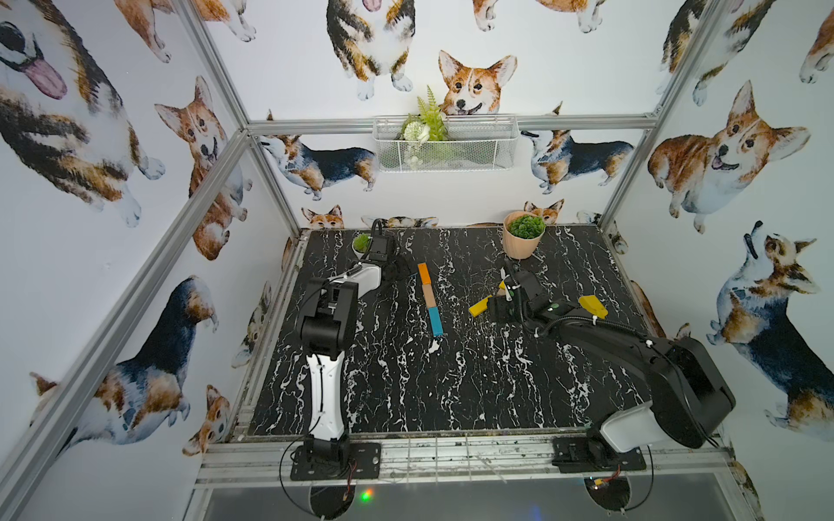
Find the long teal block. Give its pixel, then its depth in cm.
(438, 330), 95.5 cm
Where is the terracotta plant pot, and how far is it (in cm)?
(523, 232), 107.6 cm
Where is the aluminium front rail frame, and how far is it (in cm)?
(514, 457), 76.8 cm
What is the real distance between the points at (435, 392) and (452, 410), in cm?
6.2
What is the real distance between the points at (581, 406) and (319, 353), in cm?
66.4
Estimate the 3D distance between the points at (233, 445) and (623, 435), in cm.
89.8
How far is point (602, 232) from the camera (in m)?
1.27
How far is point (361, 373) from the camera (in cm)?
89.3
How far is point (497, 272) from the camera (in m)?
1.11
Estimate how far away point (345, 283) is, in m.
0.61
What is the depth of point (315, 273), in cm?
111.7
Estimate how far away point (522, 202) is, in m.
1.19
